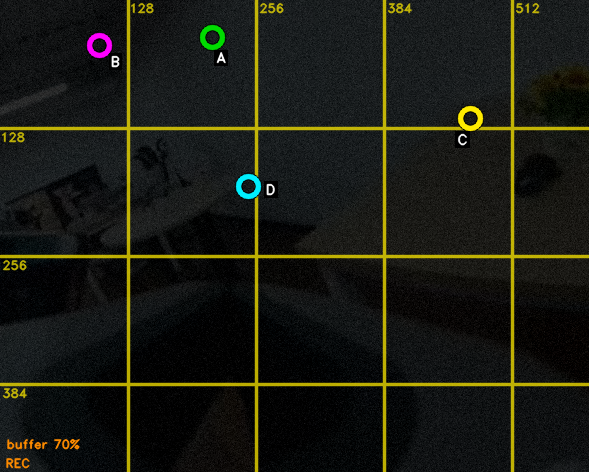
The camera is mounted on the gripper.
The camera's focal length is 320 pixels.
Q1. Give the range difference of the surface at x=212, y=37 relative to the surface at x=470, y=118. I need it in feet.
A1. 3.2

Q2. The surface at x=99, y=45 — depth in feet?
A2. 10.1

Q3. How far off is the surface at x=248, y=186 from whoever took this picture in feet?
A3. 9.6

